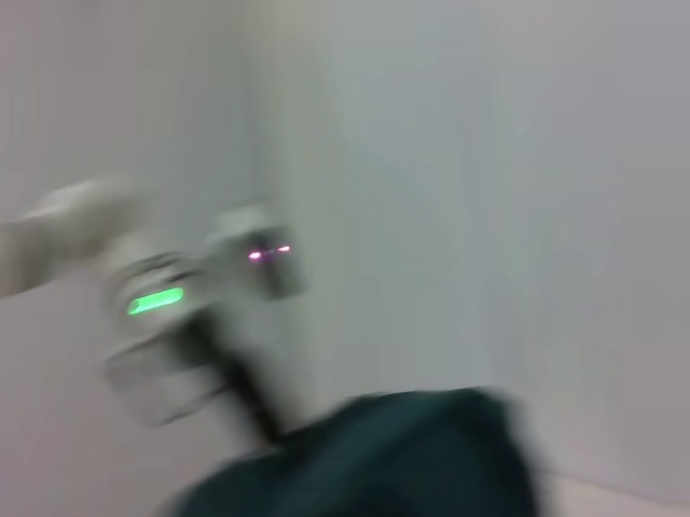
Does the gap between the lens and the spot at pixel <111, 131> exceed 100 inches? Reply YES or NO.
NO
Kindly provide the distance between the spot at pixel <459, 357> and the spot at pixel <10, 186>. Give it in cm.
Roughly 103.8 centimeters
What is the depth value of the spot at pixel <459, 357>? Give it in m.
Roughly 0.898 meters
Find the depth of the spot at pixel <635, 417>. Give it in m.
Roughly 0.628 meters
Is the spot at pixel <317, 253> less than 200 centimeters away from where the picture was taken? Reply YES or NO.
YES
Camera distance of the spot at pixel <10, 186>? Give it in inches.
Roughly 54.7 inches
